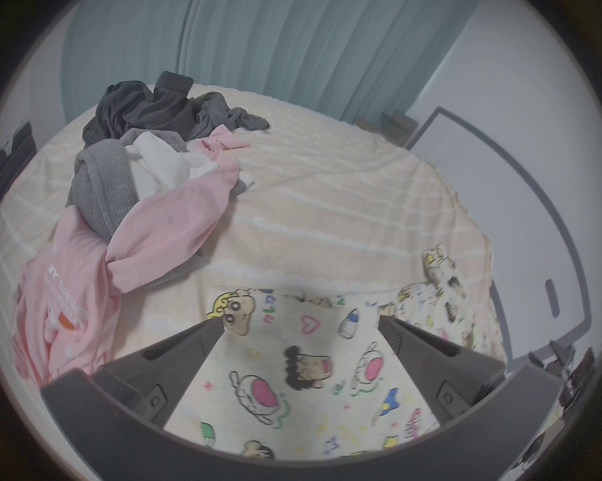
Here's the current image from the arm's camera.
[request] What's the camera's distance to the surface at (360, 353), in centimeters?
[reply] Approx. 16.5 centimeters
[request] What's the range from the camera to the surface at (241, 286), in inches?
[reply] Approx. 6.6 inches
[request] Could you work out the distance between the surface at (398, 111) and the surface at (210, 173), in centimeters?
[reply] Approx. 160.0 centimeters
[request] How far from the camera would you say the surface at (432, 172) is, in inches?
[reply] Approx. 21.1 inches
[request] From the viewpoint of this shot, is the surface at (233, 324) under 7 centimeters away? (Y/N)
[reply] N
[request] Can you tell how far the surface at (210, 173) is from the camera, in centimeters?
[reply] Approx. 18.3 centimeters
